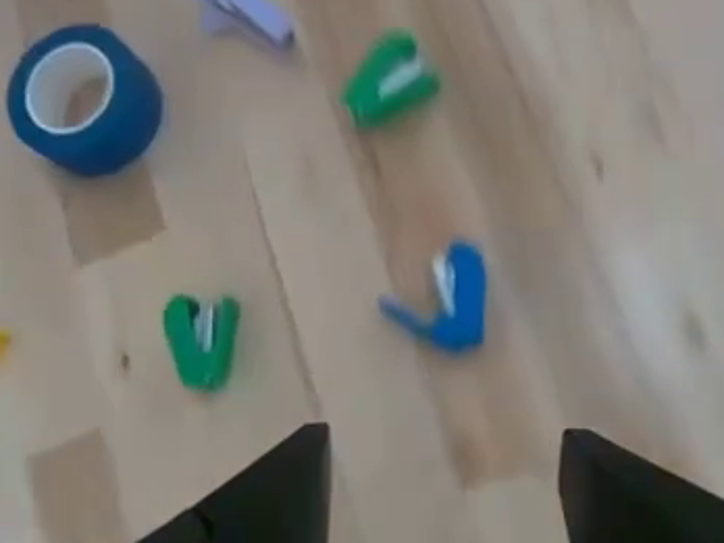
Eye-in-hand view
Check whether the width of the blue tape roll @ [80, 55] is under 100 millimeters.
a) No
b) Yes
b)
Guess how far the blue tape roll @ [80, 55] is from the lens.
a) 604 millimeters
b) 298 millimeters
b)
